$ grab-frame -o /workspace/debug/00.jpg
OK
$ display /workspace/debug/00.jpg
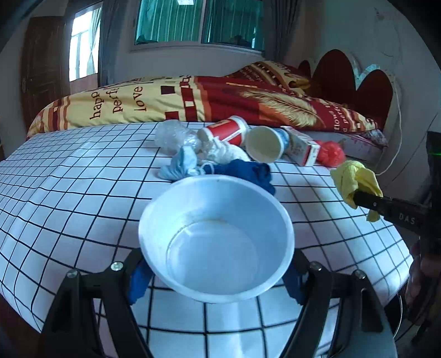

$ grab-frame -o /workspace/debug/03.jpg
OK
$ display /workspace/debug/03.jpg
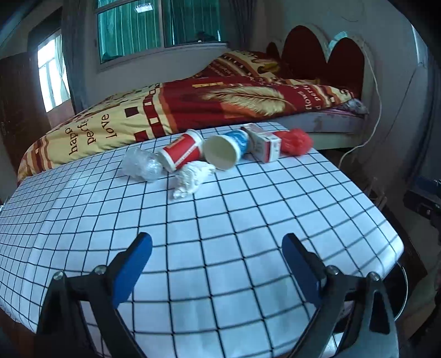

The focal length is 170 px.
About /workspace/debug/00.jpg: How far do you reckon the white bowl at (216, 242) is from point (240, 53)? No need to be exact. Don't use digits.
Two hundred ten centimetres.
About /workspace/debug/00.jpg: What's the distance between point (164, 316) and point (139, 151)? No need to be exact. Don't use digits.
Thirty centimetres.
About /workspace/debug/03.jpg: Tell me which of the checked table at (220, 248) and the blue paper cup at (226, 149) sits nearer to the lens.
The checked table.
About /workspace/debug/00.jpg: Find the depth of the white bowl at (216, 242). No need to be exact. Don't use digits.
Twelve centimetres.
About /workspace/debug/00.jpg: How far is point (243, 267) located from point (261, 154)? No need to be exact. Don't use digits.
Twenty-four centimetres.
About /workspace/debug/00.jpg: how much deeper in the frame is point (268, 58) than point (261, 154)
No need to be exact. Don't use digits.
One hundred twenty-five centimetres.
